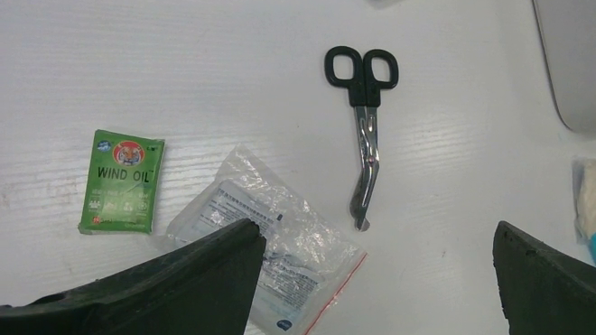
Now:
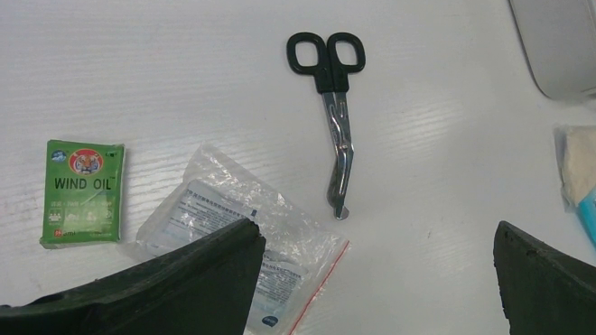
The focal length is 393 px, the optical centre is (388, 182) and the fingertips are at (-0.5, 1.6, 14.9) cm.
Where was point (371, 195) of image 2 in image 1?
[392, 209]
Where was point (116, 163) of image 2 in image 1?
[155, 157]
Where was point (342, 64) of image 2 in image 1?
[376, 80]
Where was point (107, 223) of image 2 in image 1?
[141, 214]
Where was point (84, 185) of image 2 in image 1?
[124, 176]
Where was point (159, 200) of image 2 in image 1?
[191, 196]
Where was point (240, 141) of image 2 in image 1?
[273, 146]
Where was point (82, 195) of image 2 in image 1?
[122, 185]
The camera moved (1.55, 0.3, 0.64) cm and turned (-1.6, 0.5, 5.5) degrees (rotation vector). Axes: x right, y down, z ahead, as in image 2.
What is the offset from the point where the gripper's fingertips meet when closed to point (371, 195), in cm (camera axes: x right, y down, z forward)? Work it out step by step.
In image 1: (392, 209)
Lens distortion: small
Corrected for the turn = (392, 209) rotated by (1.6, -0.5, -5.5) degrees = (391, 198)
Shift in x = 391 − 371 = 20 px
Pixels from centre = 391 − 388 = 3 px
Depth = (focal length × move right − pixels from centre × move ahead) / shift = (393 × 1.55 − 3 × 0.64) / 20 = (609.15 − 1.92) / 20 = 607.23 / 20 = 30.4 cm
Right of the camera = (x − centre x) × depth / focal length = (371 − 388) × 30.4 / 393 = -1.3 cm
Down from the camera = (y − centre y) × depth / focal length = (195 − 182) × 30.4 / 393 = 1.0 cm
Offset = (right, down, depth) − fingertips = (-1.3, 1.0, 30.4) − (-0.5, 1.6, 14.9) = (-0.8, -0.6, 15.5) cm
Between the fingers? no
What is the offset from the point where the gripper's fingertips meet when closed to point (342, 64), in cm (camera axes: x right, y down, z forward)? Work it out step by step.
In image 1: (376, 80)
Lens distortion: small
Corrected for the turn = (376, 80) rotated by (1.6, -0.5, -5.5) degrees = (362, 70)
Shift in x = 362 − 342 = 20 px
Pixels from centre = 362 − 388 = -26 px
Depth = (focal length × move right − pixels from centre × move ahead) / shift = (393 × 1.55 − (-26) × 0.64) / 20 = (609.15 − (-16.64)) / 20 = 625.79 / 20 = 31.3 cm
Right of the camera = (x − centre x) × depth / focal length = (342 − 388) × 31.3 / 393 = -3.7 cm
Down from the camera = (y − centre y) × depth / focal length = (64 − 182) × 31.3 / 393 = -9.4 cm
Offset = (right, down, depth) − fingertips = (-3.7, -9.4, 31.3) − (-0.5, 1.6, 14.9) = (-3.2, -11.0, 16.4) cm
Between the fingers? no
